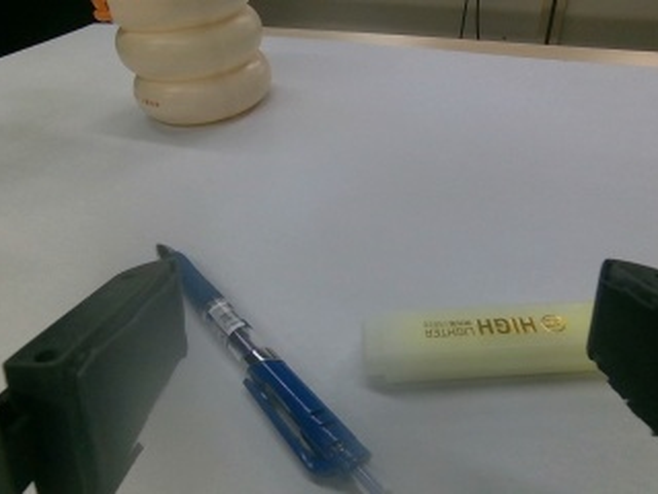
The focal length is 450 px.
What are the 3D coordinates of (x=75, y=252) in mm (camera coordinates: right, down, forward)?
(-126, 3, 226)

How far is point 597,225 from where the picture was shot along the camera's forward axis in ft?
0.648

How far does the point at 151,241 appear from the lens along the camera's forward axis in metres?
0.224

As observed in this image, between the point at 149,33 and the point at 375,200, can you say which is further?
the point at 149,33

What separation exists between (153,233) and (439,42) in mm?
395

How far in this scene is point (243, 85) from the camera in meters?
0.319

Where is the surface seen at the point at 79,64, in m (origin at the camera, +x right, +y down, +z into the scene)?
(-0.261, -0.191, 0.474)

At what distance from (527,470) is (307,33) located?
551mm

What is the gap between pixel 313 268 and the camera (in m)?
0.197

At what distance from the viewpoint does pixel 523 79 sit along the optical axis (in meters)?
0.327

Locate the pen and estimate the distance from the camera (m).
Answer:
[258, 371], 0.148 m

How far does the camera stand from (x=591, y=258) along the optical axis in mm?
183

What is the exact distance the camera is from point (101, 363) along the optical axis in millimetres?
62

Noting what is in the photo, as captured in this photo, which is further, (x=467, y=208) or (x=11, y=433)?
(x=467, y=208)

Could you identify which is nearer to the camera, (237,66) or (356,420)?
(356,420)

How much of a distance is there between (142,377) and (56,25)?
933mm

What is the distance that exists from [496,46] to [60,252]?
1.448 ft

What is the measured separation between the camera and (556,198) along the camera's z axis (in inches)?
8.48
